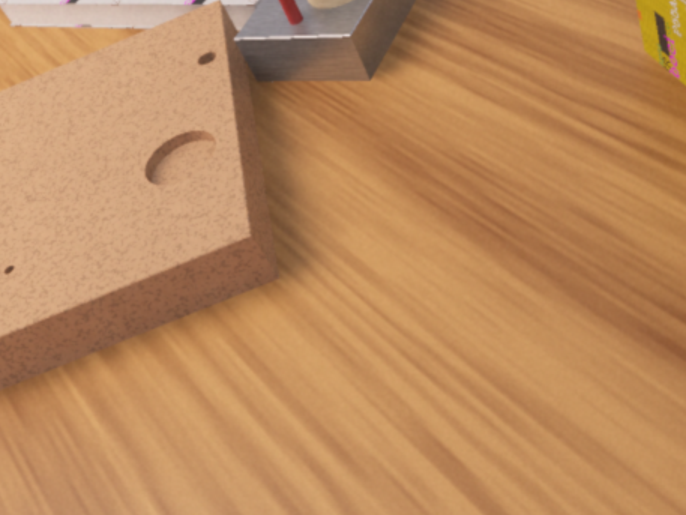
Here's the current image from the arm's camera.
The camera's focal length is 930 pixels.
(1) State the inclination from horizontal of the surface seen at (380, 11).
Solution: Approx. 90 degrees.
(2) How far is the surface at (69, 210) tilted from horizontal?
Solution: Approx. 0 degrees.
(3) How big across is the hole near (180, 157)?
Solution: Approx. 3.7 centimeters.
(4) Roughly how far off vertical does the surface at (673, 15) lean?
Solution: Approx. 0 degrees.
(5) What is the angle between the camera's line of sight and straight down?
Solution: Approx. 47 degrees.
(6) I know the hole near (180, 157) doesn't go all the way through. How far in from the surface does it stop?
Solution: Approx. 0.7 centimeters.
